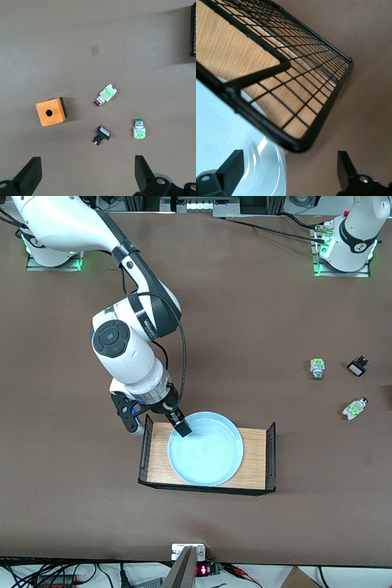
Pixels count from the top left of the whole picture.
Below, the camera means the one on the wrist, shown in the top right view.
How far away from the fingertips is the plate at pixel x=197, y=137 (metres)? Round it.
0.11 metres
